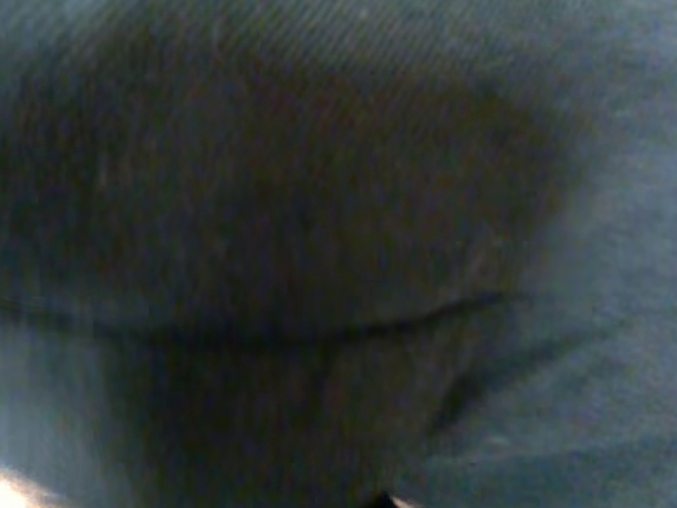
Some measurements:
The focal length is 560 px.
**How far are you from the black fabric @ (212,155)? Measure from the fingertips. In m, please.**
roughly 0.060 m

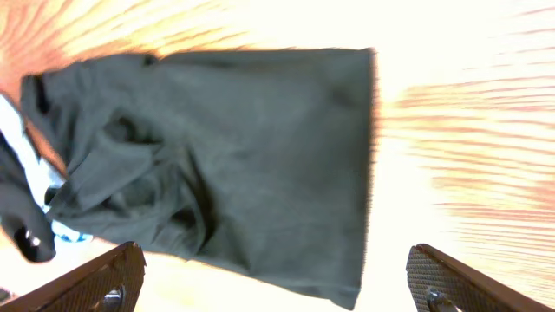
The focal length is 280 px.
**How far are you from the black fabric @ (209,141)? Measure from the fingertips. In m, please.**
roughly 0.193 m

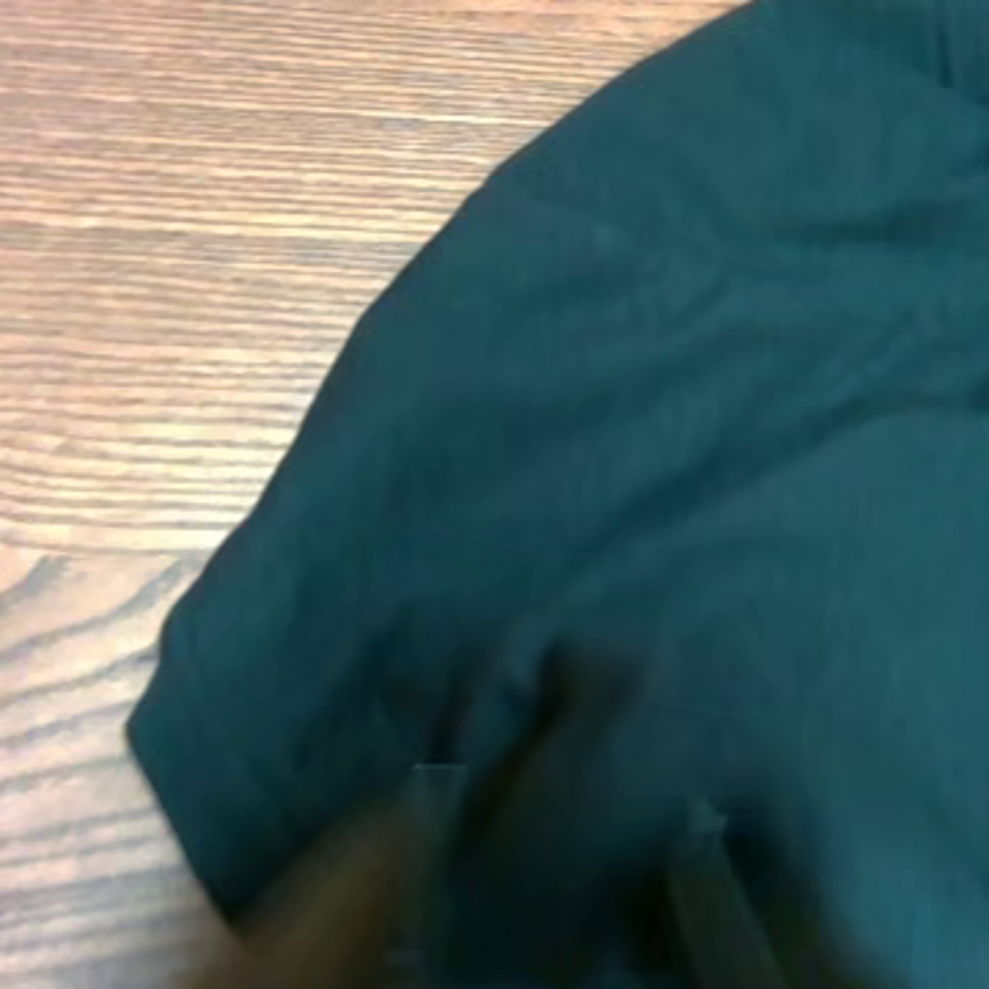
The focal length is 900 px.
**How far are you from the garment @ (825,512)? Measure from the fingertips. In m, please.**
roughly 0.160 m

